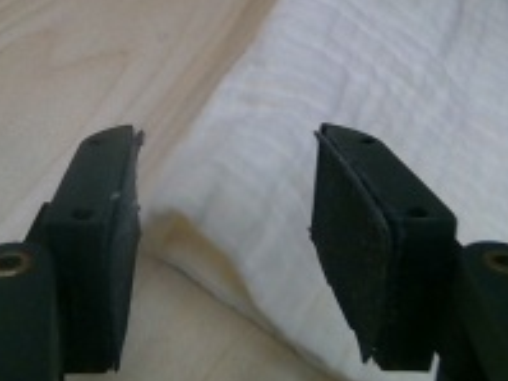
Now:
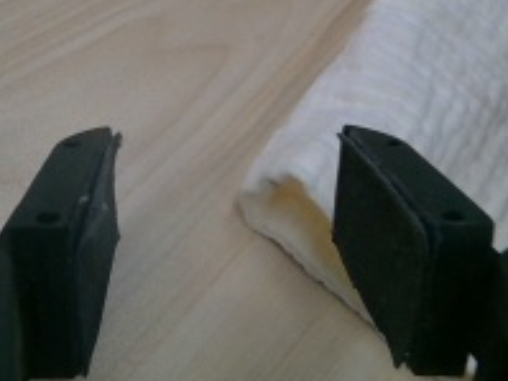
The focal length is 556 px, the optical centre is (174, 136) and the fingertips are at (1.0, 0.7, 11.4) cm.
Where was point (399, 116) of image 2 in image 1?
[304, 116]
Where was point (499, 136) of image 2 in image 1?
[425, 116]
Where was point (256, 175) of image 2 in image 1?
[146, 208]
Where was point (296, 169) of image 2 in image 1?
[178, 202]
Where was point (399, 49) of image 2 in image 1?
[308, 36]
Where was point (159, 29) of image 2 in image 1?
[49, 43]
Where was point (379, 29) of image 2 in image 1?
[287, 14]
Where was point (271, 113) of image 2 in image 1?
[175, 124]
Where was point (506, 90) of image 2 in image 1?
[434, 62]
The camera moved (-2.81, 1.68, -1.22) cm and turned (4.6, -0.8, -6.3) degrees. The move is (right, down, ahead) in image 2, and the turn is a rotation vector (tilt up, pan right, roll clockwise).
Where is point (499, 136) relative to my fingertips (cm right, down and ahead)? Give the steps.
In image 1: (425, 116)
Lens distortion: small
Without the rotation = (425, 116) rotated by (-4.6, 0.8, 6.3) degrees = (433, 189)
Shift in x = 433 − 499 = -66 px
Pixels from centre = 433 − 174 = 259 px
Depth = (focal length × move right − pixels from centre × move ahead) ÷ shift = (556 × (-2.81) − 259 × (-1.22)) ÷ (-66) = (-1562.36 − (-315.98)) ÷ (-66) = -1246.38 ÷ (-66) = 18.9 cm
Right of the camera = (x − centre x) × depth ÷ focal length = (499 − 174) × 18.9 ÷ 556 = 11.0 cm
Down from the camera = (y − centre y) × depth ÷ focal length = (136 − 136) × 18.9 ÷ 556 = 0.0 cm
From the fingertips = (right, down, depth) − fingertips = (11.0, 0.0, 18.9) − (1.0, 0.7, 11.4) = (10.0, -0.7, 7.5) cm
Would the fingertips close on that exact spot? no
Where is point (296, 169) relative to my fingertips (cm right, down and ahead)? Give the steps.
In image 1: (178, 202)
Lens distortion: small
Without the rotation = (178, 202) rotated by (-4.6, 0.8, 6.3) degrees = (176, 248)
Shift in x = 176 − 296 = -120 px
Pixels from centre = 176 − 174 = 2 px
Depth = (focal length × move right − pixels from centre × move ahead) ÷ shift = (556 × (-2.81) − 2 × (-1.22)) ÷ (-120) = (-1562.36 − (-2.44)) ÷ (-120) = -1559.92 ÷ (-120) = 13.0 cm
Right of the camera = (x − centre x) × depth ÷ focal length = (296 − 174) × 13.0 ÷ 556 = 2.9 cm
Down from the camera = (y − centre y) × depth ÷ focal length = (169 − 136) × 13.0 ÷ 556 = 0.8 cm
From the fingertips = (right, down, depth) − fingertips = (2.9, 0.8, 13.0) − (1.0, 0.7, 11.4) = (1.9, 0.1, 1.6) cm
Would the fingertips close on that exact spot? no
